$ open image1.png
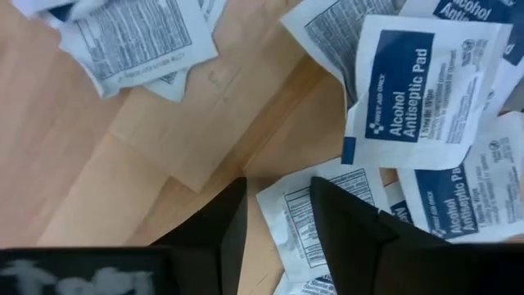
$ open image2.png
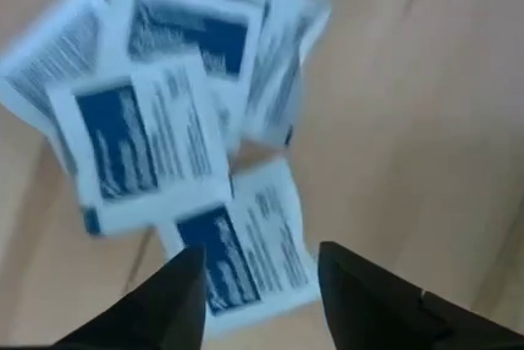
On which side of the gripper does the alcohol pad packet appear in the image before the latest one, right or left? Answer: right
